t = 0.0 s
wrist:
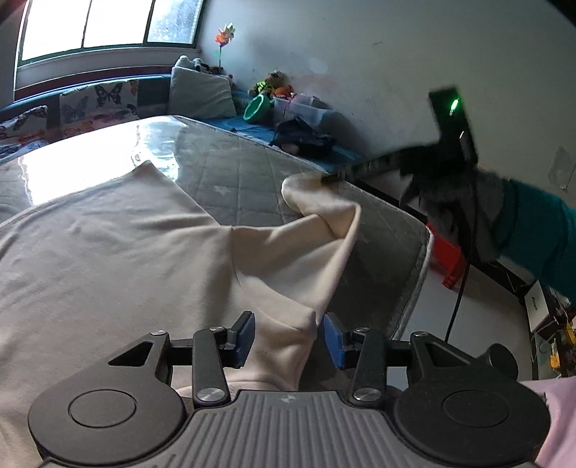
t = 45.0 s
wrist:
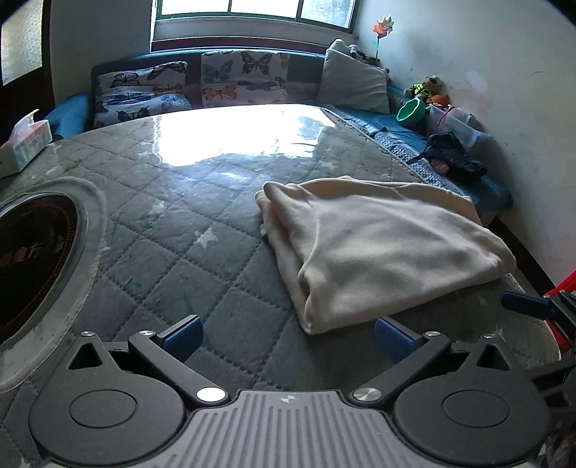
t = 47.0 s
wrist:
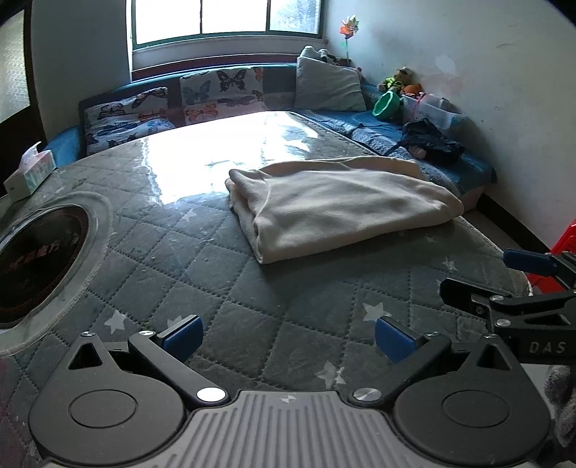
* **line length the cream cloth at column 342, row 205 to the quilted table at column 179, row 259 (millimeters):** 180
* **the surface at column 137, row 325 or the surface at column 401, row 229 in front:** surface at column 137, row 325
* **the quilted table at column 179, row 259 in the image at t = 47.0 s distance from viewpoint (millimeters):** 250
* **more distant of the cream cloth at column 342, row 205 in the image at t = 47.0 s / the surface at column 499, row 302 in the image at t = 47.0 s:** cream cloth at column 342, row 205 in the image at t = 47.0 s
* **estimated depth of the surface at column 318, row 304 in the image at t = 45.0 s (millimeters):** 174
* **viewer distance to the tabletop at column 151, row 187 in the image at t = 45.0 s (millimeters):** 278
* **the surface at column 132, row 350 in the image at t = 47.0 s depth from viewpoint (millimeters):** 80
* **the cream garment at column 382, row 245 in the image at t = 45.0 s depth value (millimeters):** 226
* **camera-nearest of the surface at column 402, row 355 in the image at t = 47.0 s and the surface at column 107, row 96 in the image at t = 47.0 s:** surface at column 402, row 355 in the image at t = 47.0 s
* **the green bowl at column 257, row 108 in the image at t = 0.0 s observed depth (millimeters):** 1797
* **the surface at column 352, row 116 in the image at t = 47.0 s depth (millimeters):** 1754
